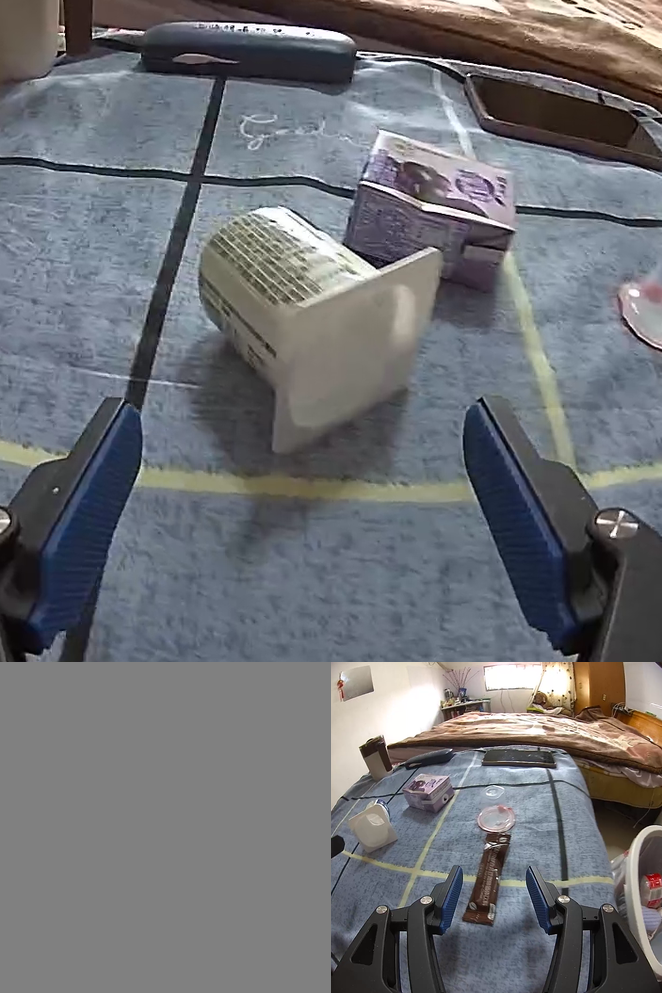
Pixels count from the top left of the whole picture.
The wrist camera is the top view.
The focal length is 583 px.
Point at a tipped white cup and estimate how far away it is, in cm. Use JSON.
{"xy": [309, 314], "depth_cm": 15.1}
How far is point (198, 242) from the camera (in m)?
0.250
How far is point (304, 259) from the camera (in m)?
0.175
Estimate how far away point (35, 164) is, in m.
0.278
